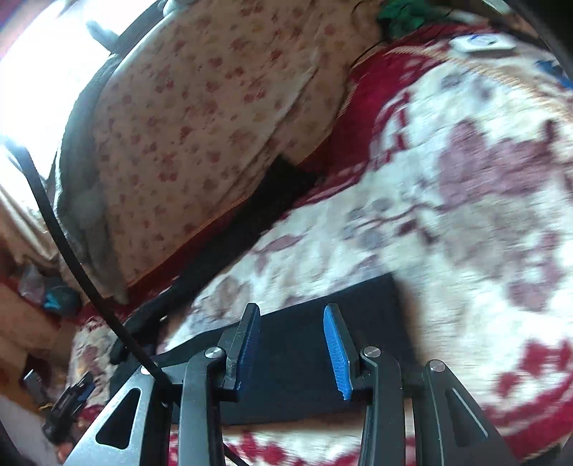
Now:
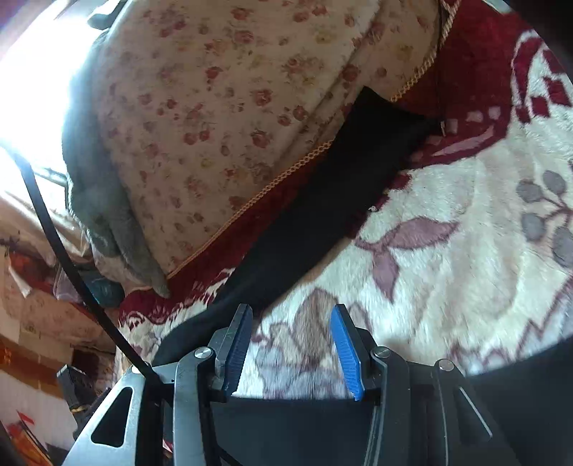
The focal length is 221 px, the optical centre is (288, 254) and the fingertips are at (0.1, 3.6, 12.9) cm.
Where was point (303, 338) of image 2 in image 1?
[217, 301]
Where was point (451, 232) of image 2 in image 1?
[298, 240]
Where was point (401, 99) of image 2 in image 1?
[302, 162]
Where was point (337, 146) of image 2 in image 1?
[256, 195]
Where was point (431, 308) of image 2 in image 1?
[278, 277]
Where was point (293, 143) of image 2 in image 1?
[229, 191]
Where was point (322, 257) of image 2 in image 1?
[232, 260]
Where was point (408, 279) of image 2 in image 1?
[271, 265]
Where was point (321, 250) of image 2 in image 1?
[232, 256]
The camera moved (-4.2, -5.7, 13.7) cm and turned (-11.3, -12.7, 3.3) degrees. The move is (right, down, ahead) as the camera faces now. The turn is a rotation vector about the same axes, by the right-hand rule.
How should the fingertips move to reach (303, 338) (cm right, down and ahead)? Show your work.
Match in image 1: (217, 301)
Lens distortion: small
Without the rotation = (217, 301) rotated by (11.3, 12.7, -3.3) degrees = (271, 258)
Disparity in y = 258 − 338 = -80 px
Pixels from centre = 258 − 254 = 4 px
Depth = (focal length × move down − pixels from centre × move ahead) / disparity = (221 × (-5.7) − 4 × 13.7) / (-80) = (-1259.7 − 54.8) / (-80) = -1314.5 / (-80) = 16.4 cm
Right of the camera ≈ 1.2 cm
Down from the camera ≈ 6.6 cm
Offset = (right, down, depth) − fingertips = (1.2, 6.6, 16.4) − (0.1, 3.6, 12.9) = (1.1, 3.0, 3.5) cm
Would the fingertips close on that exact spot? no
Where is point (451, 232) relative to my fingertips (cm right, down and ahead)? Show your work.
Match in image 1: (298, 240)
Lens distortion: too large to triangulate
Depth ≈ 12.1 cm
Right of the camera ≈ 11.2 cm
Down from the camera ≈ -1.5 cm
Offset = (right, down, depth) − fingertips = (11.2, -1.5, 12.1) − (0.1, 3.6, 12.9) = (11.1, -5.1, -0.8) cm
Would the fingertips close on that exact spot? no
